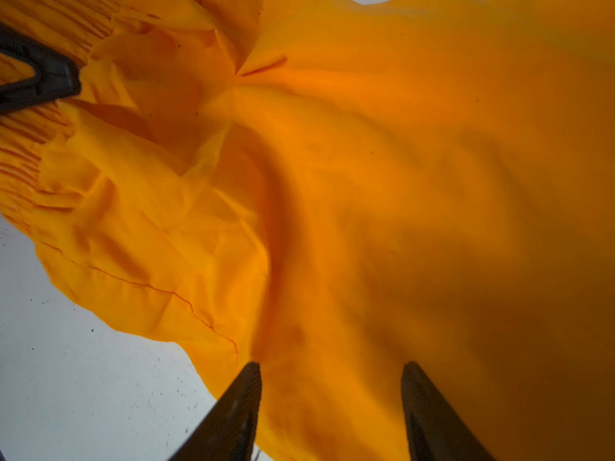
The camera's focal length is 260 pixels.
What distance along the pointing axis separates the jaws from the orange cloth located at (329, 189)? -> 8 centimeters.
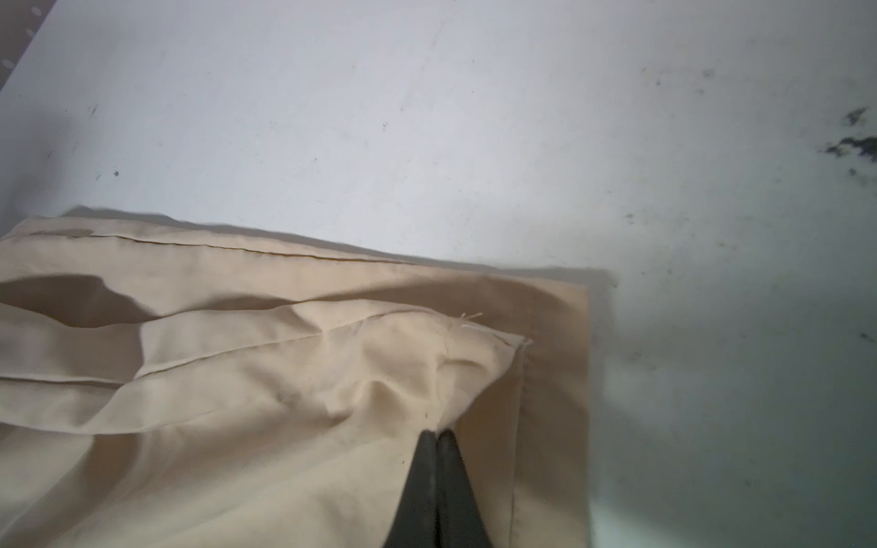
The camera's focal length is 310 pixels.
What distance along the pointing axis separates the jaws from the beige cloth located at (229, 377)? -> 5 centimeters.
